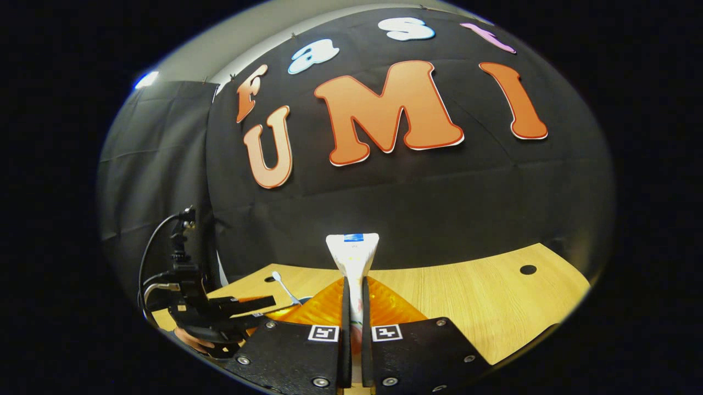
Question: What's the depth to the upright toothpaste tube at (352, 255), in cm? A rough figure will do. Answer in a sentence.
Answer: The camera is 15 cm from the upright toothpaste tube at (352, 255).

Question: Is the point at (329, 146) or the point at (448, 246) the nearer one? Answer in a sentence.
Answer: The point at (448, 246) is nearer the lens.

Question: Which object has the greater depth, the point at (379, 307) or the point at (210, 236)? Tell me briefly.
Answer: the point at (210, 236)

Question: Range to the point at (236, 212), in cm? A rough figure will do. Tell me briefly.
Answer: About 73 cm from the camera.

